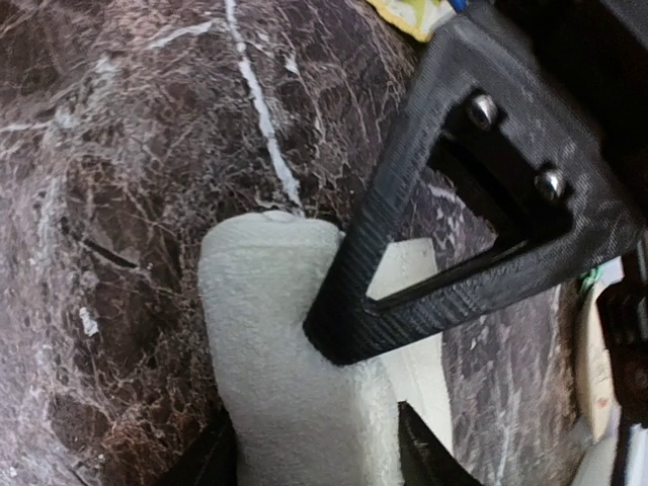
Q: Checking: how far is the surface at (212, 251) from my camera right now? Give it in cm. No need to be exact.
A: 9 centimetres
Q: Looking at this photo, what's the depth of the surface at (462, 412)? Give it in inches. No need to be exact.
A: 6 inches
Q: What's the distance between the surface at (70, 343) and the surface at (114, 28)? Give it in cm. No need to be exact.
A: 11 centimetres
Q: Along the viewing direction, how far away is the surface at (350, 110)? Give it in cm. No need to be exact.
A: 16 centimetres
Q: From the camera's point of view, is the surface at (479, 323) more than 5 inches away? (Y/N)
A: Y
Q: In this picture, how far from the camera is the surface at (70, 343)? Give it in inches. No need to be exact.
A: 3 inches
